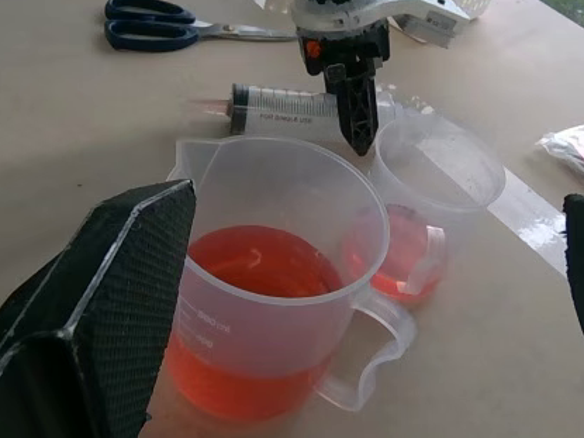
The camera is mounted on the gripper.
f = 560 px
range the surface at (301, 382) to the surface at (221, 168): 10.3 cm
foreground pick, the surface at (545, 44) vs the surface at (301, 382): the surface at (301, 382)
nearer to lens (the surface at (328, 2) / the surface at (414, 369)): the surface at (414, 369)
